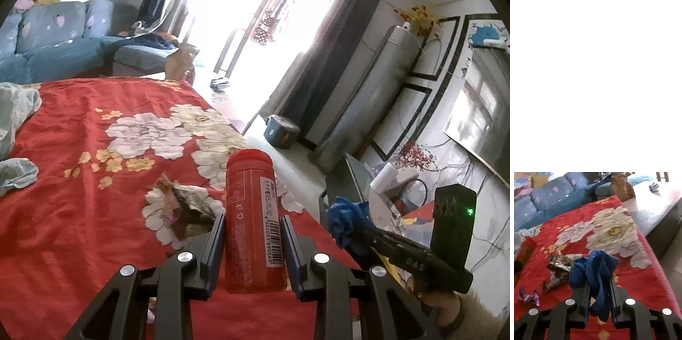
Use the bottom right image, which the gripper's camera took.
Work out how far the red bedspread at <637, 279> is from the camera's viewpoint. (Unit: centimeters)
21.5 centimeters.
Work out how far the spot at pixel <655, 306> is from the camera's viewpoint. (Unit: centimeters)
16.2 centimeters.
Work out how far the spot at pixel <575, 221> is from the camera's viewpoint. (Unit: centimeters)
53.7 centimeters.
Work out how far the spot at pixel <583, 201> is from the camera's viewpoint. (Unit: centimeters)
202.7 centimeters.
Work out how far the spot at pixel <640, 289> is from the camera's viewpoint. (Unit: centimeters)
19.6 centimeters.
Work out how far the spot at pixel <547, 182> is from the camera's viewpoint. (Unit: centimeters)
228.8 centimeters.
